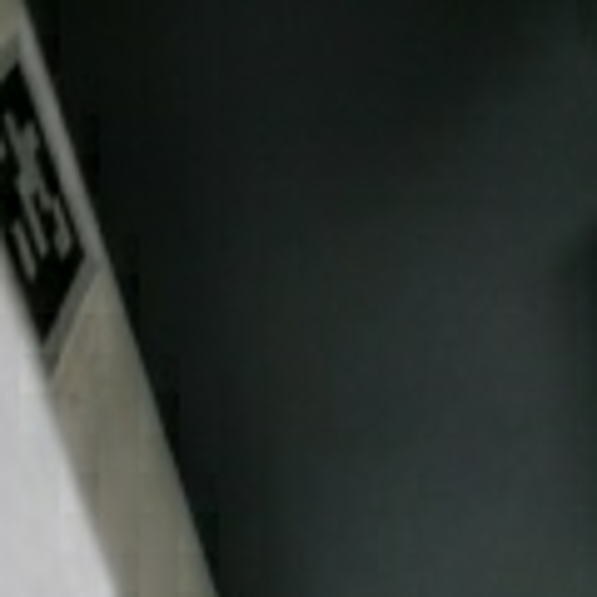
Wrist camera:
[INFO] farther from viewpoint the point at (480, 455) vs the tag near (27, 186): The point at (480, 455).
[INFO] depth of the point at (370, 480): 5.6 inches.
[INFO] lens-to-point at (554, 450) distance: 5.5 inches.
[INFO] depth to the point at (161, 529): 5.2 inches.
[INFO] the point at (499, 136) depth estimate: 5.0 inches.
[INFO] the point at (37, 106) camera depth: 4.8 inches.
